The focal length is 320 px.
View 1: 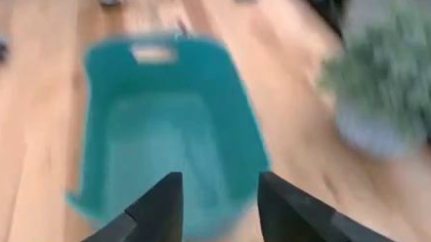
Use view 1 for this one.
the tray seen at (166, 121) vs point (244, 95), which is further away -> Of the tray seen at (166, 121) and point (244, 95), the more distant from the viewpoint is the tray seen at (166, 121).
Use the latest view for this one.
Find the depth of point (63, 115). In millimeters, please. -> From the lens, point (63, 115) is about 343 millimetres away.
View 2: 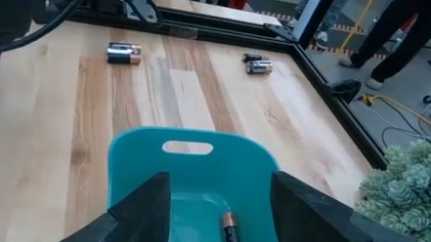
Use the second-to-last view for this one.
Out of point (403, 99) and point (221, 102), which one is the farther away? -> Comparing point (221, 102) and point (403, 99), the more distant object is point (221, 102).
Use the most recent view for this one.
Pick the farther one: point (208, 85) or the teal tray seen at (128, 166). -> Between point (208, 85) and the teal tray seen at (128, 166), the one lying at greater depth is point (208, 85).
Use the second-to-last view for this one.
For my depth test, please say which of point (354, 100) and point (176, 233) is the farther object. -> Depth comparison of point (354, 100) and point (176, 233): the farther is point (354, 100).
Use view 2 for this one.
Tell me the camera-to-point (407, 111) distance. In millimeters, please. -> Point (407, 111) lies at roughly 2684 millimetres from the camera.
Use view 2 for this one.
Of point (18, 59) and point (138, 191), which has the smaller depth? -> Of point (18, 59) and point (138, 191), the one in front from the camera's view is point (138, 191).
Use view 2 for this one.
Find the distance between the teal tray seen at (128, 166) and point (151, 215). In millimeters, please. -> The distance from the teal tray seen at (128, 166) to point (151, 215) is 202 millimetres.
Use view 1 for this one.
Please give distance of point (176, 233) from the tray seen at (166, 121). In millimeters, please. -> The distance from point (176, 233) to the tray seen at (166, 121) is 271 millimetres.
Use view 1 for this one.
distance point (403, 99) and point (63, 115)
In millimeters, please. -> Measured point to point, point (403, 99) and point (63, 115) are 334 millimetres apart.
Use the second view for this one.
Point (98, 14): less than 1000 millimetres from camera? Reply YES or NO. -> YES
